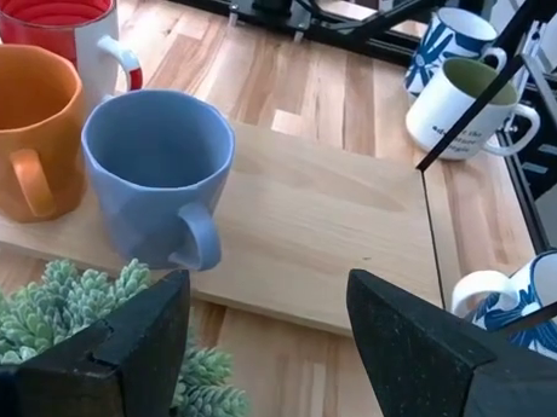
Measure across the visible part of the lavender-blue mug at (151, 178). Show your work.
Real size ≈ 7.5 cm
Endpoints: (89, 174), (226, 183)
Size in the image = √((226 - 89)² + (183 - 174)²) = 137 px
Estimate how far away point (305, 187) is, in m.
0.361
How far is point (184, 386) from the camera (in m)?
0.184
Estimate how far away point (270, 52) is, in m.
0.585
